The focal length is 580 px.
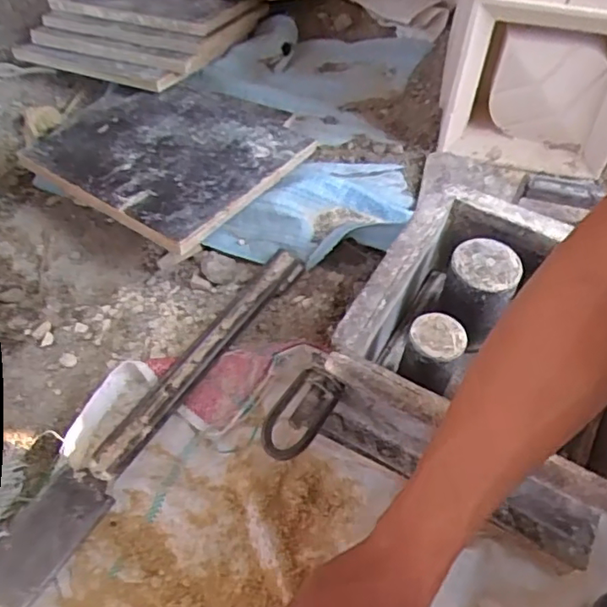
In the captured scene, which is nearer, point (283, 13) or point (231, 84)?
point (231, 84)

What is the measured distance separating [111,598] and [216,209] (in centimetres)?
36.7

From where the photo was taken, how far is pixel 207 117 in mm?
719

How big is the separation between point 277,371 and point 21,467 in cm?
23.5

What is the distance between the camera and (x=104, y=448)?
492mm

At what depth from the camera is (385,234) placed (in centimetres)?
59.8

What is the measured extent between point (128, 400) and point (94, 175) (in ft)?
0.845

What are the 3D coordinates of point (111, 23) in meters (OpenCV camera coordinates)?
(-0.254, -0.370, 0.763)

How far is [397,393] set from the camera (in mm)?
416

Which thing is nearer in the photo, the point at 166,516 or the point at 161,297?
the point at 166,516

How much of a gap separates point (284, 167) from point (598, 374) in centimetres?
45.7

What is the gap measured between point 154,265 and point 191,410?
19.1 centimetres

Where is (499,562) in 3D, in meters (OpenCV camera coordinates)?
(0.157, 0.207, 0.463)

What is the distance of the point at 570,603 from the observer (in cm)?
43.6

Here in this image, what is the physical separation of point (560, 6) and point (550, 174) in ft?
0.668

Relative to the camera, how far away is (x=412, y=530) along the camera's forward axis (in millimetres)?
357

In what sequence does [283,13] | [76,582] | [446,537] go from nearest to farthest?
[446,537] → [76,582] → [283,13]

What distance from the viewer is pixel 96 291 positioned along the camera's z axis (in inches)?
24.54

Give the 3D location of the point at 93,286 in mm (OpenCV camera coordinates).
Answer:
(-227, -19, 626)

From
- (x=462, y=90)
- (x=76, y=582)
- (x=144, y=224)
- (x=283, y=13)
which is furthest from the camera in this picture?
(x=283, y=13)

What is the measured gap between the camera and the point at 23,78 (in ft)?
2.660

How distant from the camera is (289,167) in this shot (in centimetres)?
68.1

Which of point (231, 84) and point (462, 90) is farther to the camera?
point (231, 84)
